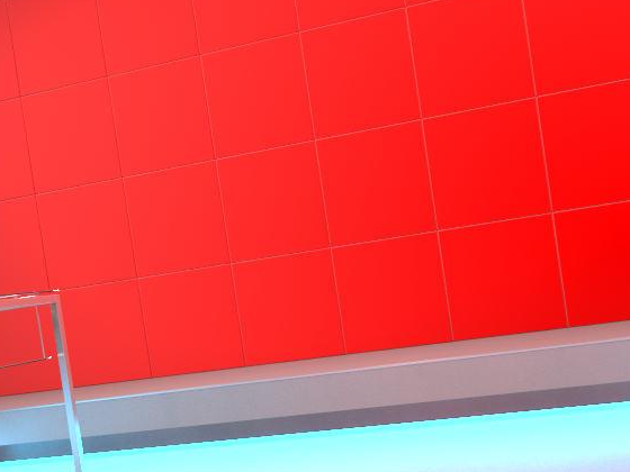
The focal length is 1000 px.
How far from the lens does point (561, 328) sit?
14.1 ft

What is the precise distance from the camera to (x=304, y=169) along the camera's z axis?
4.65 m

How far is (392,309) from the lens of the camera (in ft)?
14.8

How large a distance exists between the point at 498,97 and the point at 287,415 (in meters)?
1.67

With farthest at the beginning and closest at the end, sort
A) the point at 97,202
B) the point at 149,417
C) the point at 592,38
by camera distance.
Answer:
the point at 97,202, the point at 592,38, the point at 149,417

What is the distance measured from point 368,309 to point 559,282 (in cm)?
85

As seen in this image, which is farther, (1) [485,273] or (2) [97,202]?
(2) [97,202]

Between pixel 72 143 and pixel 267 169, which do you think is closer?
pixel 267 169

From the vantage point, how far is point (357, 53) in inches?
180

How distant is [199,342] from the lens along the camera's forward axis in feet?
15.7

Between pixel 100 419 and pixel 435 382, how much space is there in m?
1.41

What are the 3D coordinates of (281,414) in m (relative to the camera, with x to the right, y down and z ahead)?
(-0.13, 0.69, 3.83)

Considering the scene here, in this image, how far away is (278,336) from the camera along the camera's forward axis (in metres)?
4.68

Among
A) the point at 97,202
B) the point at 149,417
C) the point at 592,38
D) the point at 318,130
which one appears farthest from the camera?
the point at 97,202

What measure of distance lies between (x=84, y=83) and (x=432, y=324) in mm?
2089

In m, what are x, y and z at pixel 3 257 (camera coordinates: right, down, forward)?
(-1.61, 0.11, 5.12)

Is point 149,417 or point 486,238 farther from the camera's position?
point 486,238

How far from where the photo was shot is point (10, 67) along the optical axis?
5110mm

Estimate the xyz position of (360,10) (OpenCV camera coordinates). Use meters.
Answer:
(0.20, -1.01, 4.57)

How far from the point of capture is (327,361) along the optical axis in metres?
4.34

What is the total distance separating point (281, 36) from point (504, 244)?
140 cm

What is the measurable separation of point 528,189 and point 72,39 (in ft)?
7.71

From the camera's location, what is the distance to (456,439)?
333cm
